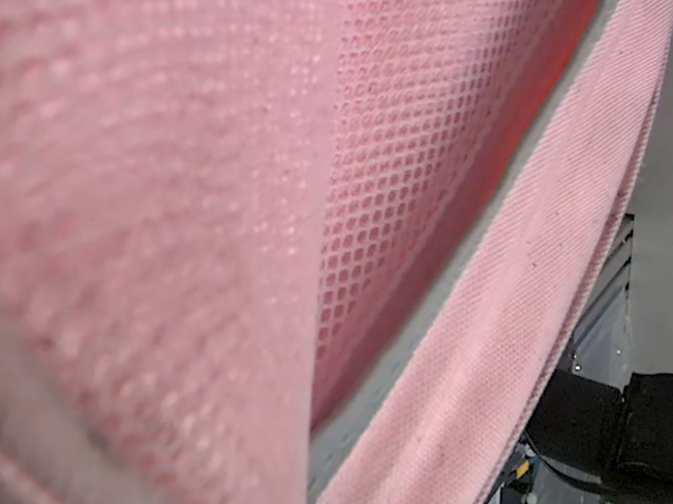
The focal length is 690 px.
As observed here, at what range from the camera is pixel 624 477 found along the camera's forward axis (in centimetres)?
51.9

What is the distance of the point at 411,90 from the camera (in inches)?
3.86

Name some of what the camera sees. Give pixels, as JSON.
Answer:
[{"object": "mesh side pocket", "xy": [237, 64]}]

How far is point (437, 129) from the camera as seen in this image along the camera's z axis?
105mm

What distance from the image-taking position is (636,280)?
0.834m

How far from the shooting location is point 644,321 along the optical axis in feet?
2.768
